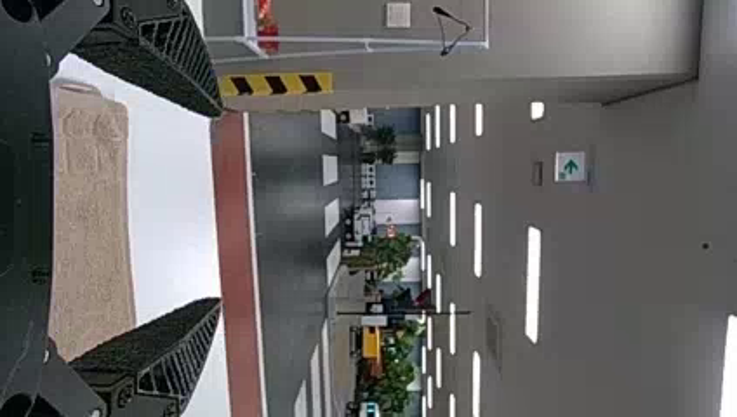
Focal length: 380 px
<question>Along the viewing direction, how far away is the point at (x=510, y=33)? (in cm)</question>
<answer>Approximately 192.9 centimetres.</answer>
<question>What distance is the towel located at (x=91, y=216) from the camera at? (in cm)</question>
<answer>Approximately 33.6 centimetres.</answer>
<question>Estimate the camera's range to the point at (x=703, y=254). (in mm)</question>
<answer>Approximately 1918 millimetres.</answer>
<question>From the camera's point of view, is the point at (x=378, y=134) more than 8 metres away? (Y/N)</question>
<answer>Y.</answer>
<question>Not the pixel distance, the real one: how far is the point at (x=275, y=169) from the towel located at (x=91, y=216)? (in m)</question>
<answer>Approximately 3.559 metres.</answer>
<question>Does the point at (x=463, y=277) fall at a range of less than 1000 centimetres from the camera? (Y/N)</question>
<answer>Y.</answer>
